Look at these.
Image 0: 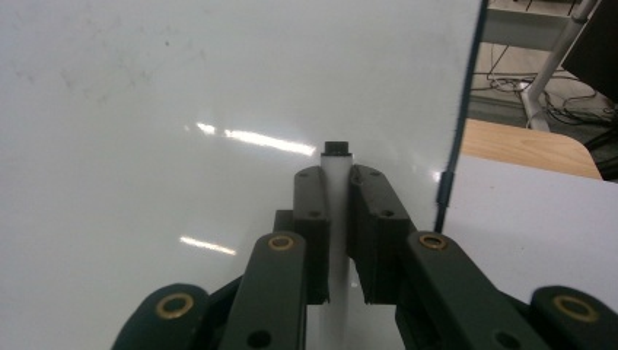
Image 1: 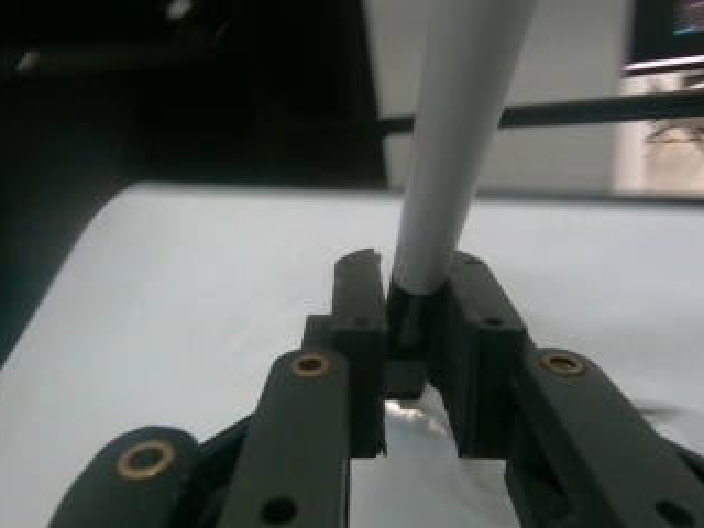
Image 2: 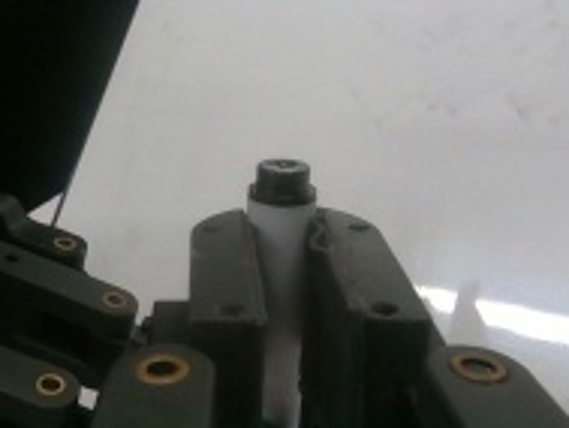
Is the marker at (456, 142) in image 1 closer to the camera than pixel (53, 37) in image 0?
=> Yes.
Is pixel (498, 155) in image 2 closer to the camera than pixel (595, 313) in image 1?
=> No.
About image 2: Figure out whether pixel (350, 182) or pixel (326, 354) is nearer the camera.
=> Pixel (326, 354).
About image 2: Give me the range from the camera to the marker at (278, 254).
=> 4.8 inches.
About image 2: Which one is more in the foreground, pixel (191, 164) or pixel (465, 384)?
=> Pixel (465, 384).
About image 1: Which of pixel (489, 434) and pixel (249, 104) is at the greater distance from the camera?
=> Pixel (249, 104).
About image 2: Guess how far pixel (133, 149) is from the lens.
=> 12.6 inches.
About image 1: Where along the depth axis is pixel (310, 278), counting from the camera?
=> 6.1 inches.
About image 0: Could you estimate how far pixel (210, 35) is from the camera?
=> 5.6 inches.
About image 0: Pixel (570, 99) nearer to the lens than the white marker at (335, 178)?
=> No.
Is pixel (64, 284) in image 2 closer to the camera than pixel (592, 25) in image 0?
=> Yes.
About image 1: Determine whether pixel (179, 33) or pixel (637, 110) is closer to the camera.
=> Pixel (637, 110).
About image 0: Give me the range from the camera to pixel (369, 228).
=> 3.2 inches.
